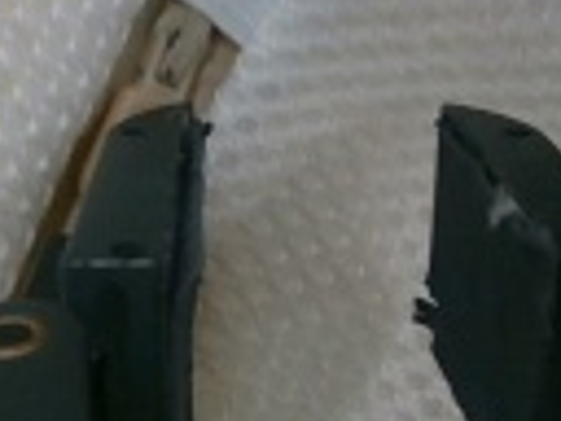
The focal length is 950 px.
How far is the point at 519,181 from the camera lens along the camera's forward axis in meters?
0.09

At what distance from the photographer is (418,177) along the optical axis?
124 millimetres

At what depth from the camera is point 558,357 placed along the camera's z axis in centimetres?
7.7

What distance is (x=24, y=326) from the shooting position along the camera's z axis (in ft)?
0.25
